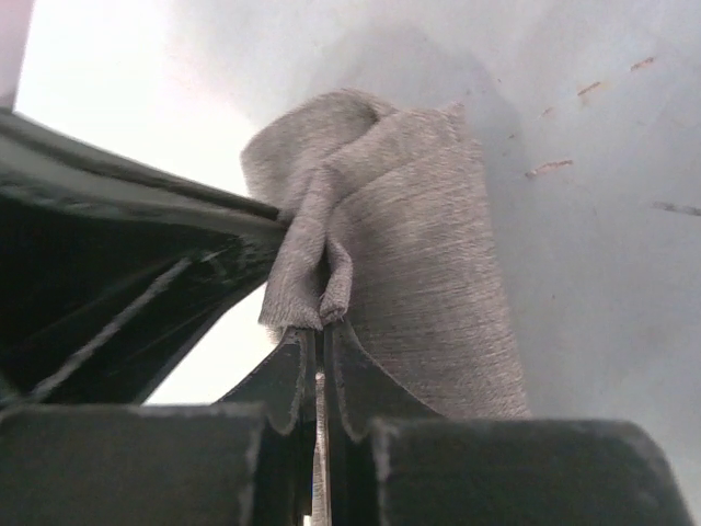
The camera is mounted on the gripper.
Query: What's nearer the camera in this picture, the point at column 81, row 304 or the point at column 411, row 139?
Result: The point at column 81, row 304 and the point at column 411, row 139 differ in depth, and the closer of them is the point at column 81, row 304.
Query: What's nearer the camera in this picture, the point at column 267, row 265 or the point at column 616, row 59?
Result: The point at column 267, row 265 and the point at column 616, row 59 differ in depth, and the closer of them is the point at column 616, row 59.
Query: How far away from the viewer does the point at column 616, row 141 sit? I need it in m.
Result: The distance between the camera and the point at column 616, row 141 comes out to 0.112 meters.
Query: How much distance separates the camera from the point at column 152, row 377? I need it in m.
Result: From where the picture was taken, the point at column 152, row 377 is about 0.114 meters away.
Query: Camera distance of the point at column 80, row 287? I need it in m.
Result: From the lens, the point at column 80, row 287 is about 0.094 meters away.
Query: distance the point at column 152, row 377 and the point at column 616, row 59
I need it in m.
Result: The actual distance between the point at column 152, row 377 and the point at column 616, row 59 is close to 0.133 meters.
